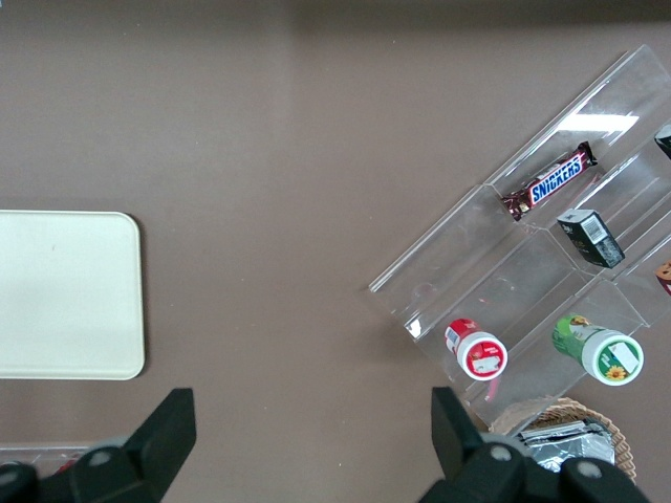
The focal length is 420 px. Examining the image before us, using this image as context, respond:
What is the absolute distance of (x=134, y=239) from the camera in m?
0.611

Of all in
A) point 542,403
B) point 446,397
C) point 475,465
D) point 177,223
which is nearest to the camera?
point 475,465

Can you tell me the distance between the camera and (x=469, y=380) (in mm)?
610

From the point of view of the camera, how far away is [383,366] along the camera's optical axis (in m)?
0.634

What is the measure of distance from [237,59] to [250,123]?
0.088 m

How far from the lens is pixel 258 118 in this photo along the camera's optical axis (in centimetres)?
59.5

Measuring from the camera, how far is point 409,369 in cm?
63.6

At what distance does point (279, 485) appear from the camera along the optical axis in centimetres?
66.3

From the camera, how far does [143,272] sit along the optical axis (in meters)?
0.620

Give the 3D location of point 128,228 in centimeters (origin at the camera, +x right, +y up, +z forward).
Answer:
(-31.1, 2.8, 60.9)

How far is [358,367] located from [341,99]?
0.398 metres

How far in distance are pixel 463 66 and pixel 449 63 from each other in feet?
0.070

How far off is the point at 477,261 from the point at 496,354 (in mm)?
192

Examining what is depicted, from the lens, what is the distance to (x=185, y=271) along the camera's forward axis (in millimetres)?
620

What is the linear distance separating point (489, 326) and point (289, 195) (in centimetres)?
35.5

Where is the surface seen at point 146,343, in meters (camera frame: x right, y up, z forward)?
(-0.297, -0.144, 0.633)

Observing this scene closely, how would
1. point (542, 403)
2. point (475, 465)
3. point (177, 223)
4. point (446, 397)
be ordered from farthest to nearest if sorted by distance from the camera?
point (177, 223), point (542, 403), point (446, 397), point (475, 465)

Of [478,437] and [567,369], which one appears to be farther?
[567,369]

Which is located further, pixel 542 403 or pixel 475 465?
pixel 542 403

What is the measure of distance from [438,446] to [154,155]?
59.1cm

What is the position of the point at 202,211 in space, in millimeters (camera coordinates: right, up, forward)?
(-204, 55, 611)

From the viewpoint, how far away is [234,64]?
586 mm

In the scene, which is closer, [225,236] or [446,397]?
[446,397]
